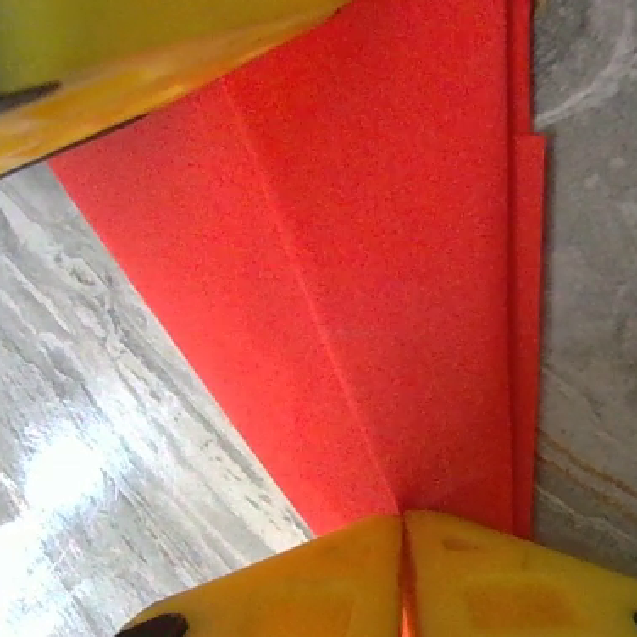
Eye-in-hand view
You point straight at the red paper at <324, 219> after moving 11 mm to the left and 45 mm up.
